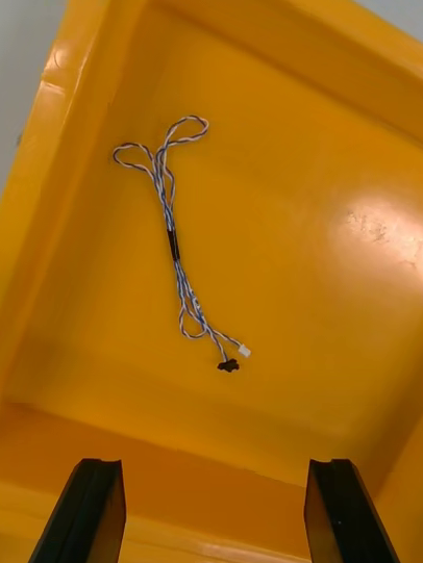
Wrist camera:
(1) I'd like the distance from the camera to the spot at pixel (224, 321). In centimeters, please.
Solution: 28 centimeters.
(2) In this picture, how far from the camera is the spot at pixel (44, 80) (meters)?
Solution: 0.18 meters.
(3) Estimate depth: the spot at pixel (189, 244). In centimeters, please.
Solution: 27 centimeters.
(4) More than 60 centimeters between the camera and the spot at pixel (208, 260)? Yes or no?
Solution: No.
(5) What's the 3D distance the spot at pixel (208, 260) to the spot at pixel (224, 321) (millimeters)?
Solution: 43 millimeters.
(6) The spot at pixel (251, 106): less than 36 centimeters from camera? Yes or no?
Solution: Yes.
